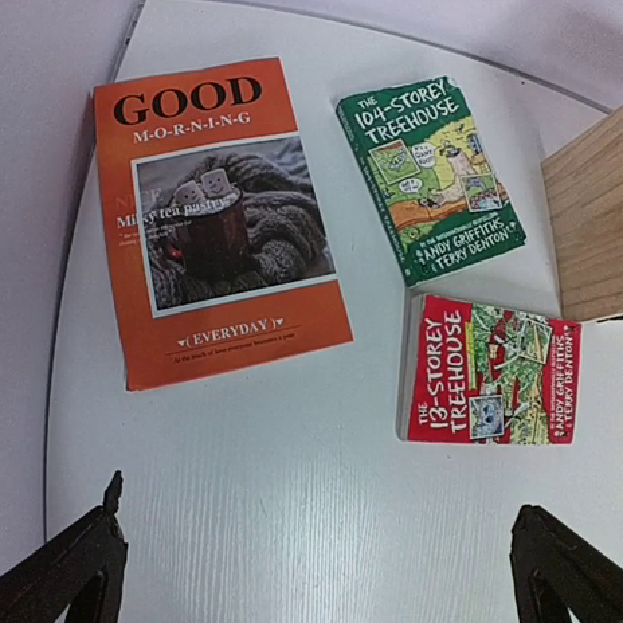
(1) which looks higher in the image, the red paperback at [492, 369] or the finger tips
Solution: The red paperback at [492, 369].
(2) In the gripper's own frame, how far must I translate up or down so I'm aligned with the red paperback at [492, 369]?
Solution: 0.143 m down.
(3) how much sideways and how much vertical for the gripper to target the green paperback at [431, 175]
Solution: 0.105 m right, 0.020 m up.
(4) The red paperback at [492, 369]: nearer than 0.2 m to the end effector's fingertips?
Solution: Nope.
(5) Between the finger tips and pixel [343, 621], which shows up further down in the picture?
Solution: Pixel [343, 621].
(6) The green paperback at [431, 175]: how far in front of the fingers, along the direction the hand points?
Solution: 0.372 m.
